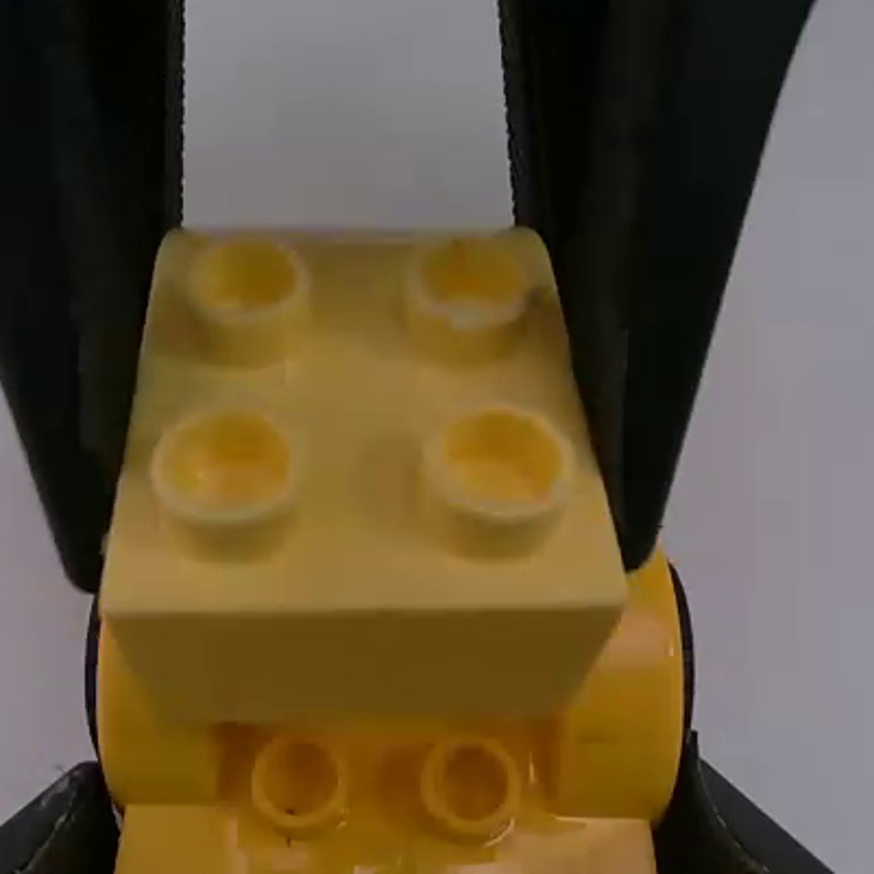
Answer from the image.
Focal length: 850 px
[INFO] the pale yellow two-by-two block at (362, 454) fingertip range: 2 inches
